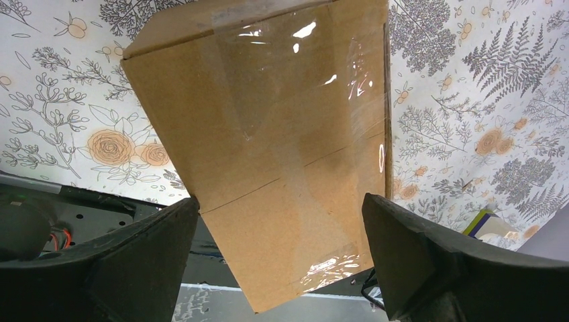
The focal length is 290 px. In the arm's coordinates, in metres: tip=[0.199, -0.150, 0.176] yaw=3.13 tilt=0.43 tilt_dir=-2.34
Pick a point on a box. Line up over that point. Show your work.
Box: at (255, 74)
Where the gripper would land: (276, 188)
Error right in the image ≈ -0.008 m
Error up in the image ≈ 0.062 m
Image right, in the arm's axes = (cos(yaw), sin(yaw)) = (cos(3.13), sin(3.13)) = (-1.000, 0.012)
Image up, in the arm's axes = (-sin(yaw), cos(yaw)) = (-0.012, -1.000)
Move = error right × image right + error up × image up = -0.008 × (-1.000, 0.012) + 0.062 × (-0.012, -1.000) = (0.007, -0.062) m
Target = tip + move = (0.199, -0.150) + (0.007, -0.062) = (0.206, -0.212) m
Distance to move = √(0.007² + (-0.062)²) = 0.062 m
Already lined up (within 0.02 m)? 0.062 ≥ 0.02, so no
